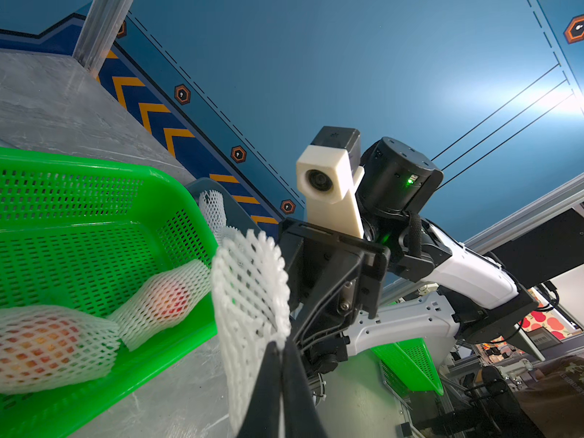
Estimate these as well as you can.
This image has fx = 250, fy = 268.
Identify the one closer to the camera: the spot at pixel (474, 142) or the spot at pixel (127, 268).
the spot at pixel (127, 268)
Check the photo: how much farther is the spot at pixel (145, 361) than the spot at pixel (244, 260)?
0.141 metres
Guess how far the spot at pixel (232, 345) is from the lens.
0.101 metres
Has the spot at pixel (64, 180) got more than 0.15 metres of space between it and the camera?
yes
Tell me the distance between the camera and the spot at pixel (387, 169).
0.235 metres
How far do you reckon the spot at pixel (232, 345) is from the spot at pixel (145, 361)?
0.216 metres
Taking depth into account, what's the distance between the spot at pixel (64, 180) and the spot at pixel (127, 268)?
0.141 metres
